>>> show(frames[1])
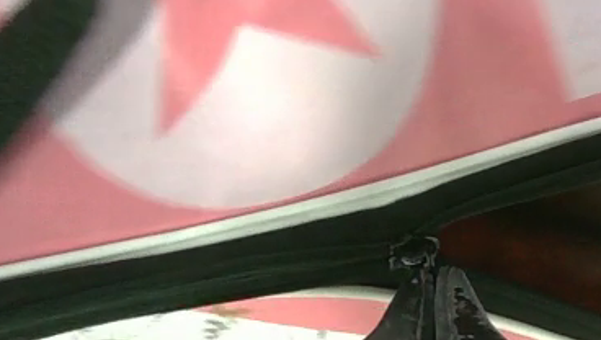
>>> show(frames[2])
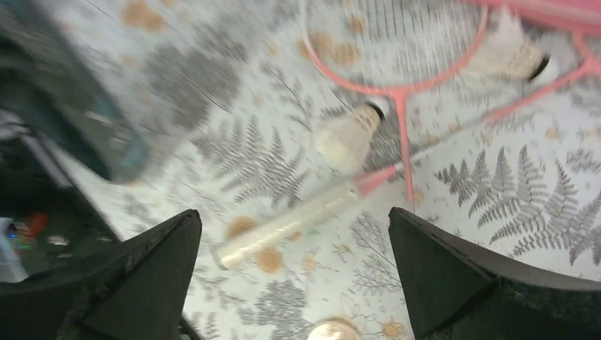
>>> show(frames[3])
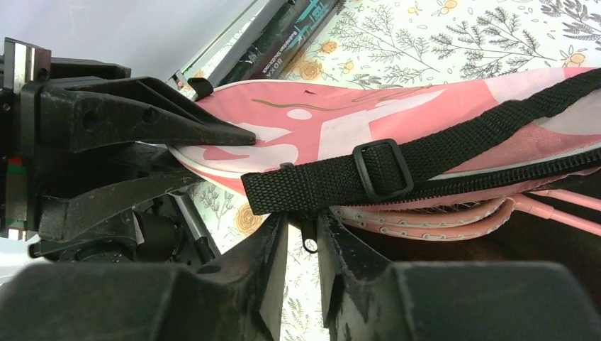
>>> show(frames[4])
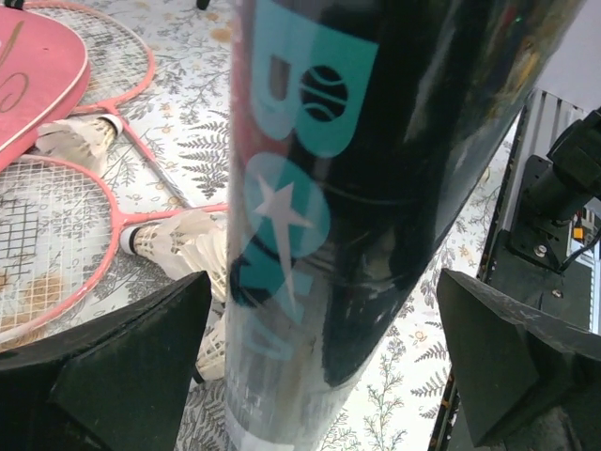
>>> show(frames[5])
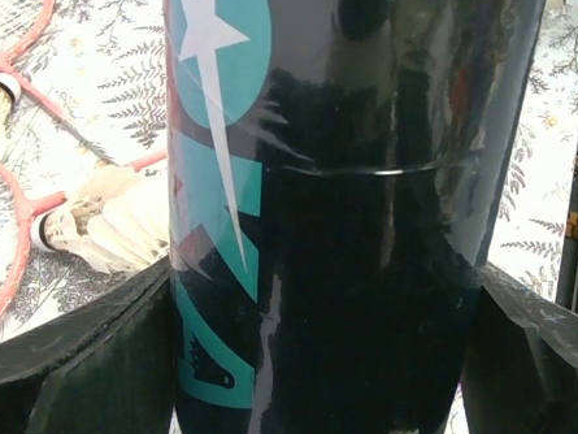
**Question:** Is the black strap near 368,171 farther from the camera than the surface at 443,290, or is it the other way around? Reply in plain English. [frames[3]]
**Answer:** I'd go with the black strap near 368,171.

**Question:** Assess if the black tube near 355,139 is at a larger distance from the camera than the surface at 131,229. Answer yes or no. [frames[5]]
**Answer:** No.

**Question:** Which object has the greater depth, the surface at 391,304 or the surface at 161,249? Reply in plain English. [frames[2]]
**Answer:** Looks like the surface at 391,304.

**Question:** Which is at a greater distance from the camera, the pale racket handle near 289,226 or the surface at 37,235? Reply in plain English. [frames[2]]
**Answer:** That's the surface at 37,235.

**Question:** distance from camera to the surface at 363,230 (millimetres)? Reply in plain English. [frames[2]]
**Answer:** Roughly 344 millimeters from the viewpoint.

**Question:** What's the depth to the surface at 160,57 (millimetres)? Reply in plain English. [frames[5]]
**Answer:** It's 479 millimeters away.

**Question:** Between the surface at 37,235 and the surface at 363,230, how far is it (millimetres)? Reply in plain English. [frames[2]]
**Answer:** Somewhere around 423 millimeters.

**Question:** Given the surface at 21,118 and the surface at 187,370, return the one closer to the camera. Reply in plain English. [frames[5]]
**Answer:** The surface at 187,370, by the look of it.

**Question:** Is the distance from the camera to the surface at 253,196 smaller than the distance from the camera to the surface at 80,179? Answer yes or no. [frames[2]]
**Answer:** Yes.

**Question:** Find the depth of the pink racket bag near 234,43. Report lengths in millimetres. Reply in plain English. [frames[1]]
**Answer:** Around 241 millimeters.

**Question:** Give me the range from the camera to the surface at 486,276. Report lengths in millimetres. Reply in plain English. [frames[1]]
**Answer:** About 230 millimeters.

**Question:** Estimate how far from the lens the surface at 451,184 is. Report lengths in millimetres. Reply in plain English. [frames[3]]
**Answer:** 127 millimeters.

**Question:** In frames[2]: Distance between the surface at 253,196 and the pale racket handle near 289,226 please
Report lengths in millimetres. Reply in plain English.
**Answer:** Close to 63 millimeters.

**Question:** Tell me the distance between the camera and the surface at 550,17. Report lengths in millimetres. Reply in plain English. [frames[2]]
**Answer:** About 319 millimeters.

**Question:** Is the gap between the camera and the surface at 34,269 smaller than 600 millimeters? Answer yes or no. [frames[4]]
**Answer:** Yes.

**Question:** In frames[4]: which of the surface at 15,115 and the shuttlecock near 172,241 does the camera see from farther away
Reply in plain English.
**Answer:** I think the surface at 15,115.

